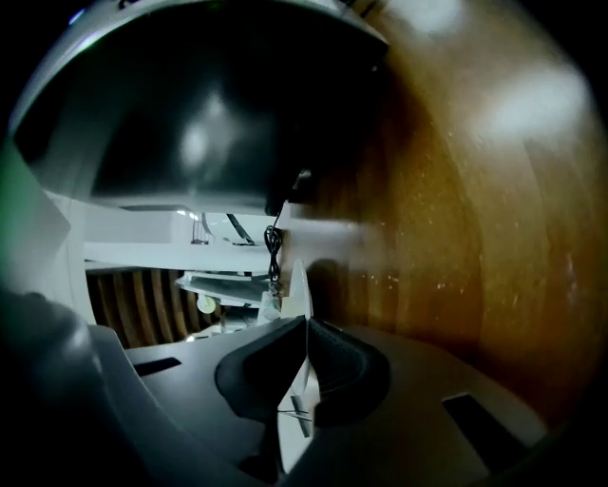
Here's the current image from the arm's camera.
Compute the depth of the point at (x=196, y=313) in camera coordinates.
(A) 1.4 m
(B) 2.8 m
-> B
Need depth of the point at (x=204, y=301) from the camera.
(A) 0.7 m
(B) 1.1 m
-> B
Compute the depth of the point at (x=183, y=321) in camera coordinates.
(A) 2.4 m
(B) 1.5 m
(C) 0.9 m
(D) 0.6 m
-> A
